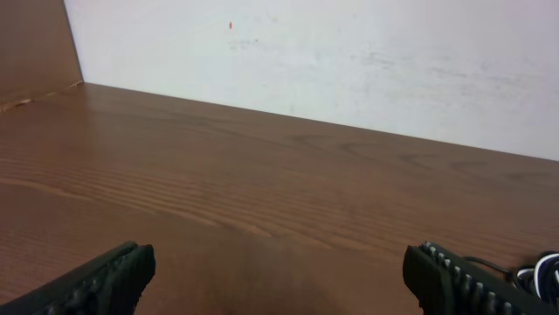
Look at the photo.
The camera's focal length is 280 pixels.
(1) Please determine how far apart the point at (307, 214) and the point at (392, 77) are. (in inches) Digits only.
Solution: 13.8
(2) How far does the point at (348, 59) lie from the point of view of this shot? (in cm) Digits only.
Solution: 54.6
